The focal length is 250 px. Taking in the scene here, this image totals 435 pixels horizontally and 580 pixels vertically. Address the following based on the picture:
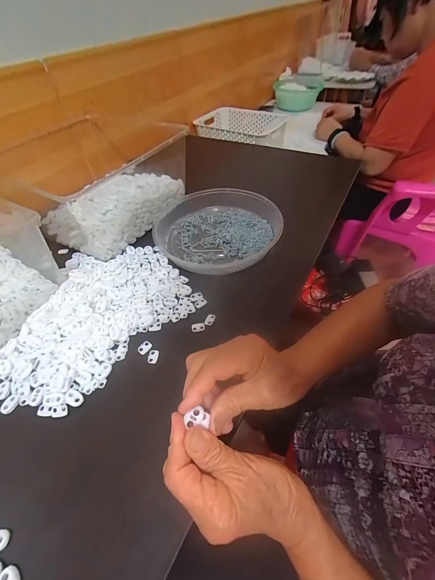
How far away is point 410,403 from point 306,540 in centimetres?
14.0

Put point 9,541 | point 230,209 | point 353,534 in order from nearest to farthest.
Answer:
1. point 9,541
2. point 353,534
3. point 230,209

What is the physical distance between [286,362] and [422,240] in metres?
1.11

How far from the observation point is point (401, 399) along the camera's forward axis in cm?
23.4

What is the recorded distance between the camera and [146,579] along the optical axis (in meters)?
0.21

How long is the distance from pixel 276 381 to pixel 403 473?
130 mm

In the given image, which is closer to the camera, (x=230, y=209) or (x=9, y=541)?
(x=9, y=541)

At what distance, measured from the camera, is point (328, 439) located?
0.32 meters

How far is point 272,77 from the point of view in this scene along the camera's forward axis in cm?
173.7

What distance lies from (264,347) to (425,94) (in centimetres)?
96.8

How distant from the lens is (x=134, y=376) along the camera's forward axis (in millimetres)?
323

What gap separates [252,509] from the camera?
17.8 centimetres

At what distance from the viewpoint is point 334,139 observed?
0.97m

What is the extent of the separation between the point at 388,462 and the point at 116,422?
0.28 meters

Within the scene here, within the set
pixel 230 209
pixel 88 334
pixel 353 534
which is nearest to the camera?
pixel 353 534

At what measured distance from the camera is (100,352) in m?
0.34

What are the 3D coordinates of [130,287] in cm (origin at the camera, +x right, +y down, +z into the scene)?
(-14.1, -0.4, 41.1)

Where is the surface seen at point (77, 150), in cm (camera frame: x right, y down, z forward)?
(-35.6, -35.5, 64.9)

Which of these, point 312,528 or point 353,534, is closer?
point 312,528

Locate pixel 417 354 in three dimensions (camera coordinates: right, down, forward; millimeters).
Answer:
(191, 61, 243)

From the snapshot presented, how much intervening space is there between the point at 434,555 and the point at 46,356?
16.42 inches

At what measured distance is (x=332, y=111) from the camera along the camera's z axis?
1.10 meters

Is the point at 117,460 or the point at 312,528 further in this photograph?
the point at 117,460
